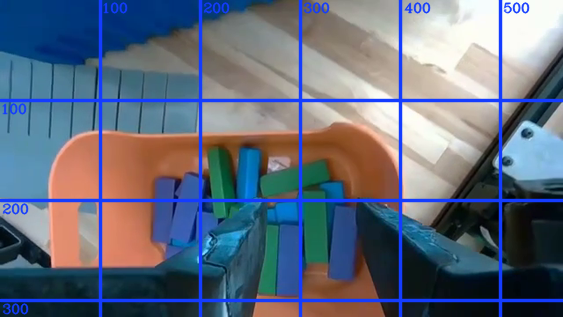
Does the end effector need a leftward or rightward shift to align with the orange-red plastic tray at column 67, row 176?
left

